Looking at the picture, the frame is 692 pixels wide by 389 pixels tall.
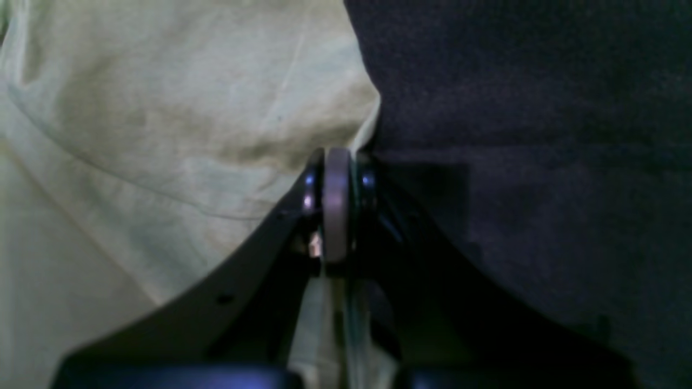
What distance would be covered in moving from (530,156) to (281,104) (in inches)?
4.00

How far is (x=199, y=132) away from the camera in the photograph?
0.128 meters

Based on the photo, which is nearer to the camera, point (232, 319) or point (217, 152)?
point (232, 319)

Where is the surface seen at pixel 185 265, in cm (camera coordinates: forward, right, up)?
(13.9, -7.6, -3.3)

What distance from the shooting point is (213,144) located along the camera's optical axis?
0.129m

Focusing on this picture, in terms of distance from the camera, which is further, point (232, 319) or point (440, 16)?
point (440, 16)

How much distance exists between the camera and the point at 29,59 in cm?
13.0

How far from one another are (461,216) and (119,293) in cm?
17.0

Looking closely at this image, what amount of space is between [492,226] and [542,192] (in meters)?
0.023

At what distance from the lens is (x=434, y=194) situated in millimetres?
123

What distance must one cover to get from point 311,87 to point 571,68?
3.87 inches

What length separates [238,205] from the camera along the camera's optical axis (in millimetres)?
129

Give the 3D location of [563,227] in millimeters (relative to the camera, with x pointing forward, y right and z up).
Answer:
(119, 88, -13)

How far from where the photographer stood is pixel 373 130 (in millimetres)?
120

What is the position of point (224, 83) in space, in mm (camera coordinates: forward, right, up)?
(124, -51, 47)

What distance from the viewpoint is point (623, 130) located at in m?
0.111

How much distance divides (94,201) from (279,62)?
11.1cm

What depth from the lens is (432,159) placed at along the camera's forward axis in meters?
0.121

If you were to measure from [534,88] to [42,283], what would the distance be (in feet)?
0.820

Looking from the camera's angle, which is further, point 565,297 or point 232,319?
point 565,297

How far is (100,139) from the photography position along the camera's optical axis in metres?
0.133
